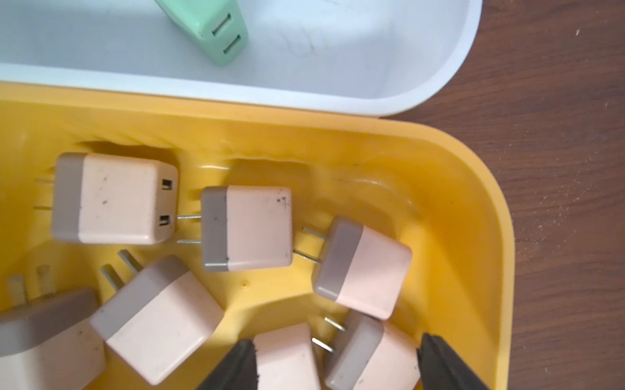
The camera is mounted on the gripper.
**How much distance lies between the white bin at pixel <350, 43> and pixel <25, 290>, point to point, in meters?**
Estimated: 0.229 m.

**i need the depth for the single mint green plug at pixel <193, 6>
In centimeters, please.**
13.2 cm or so.

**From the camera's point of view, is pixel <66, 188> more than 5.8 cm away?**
yes

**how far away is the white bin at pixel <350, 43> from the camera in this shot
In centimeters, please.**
Roughly 17.4 cm.

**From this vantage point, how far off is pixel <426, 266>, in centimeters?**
The camera is 16.7 cm from pixel <426, 266>.

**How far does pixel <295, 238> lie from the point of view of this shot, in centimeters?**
Maybe 17.0 cm.

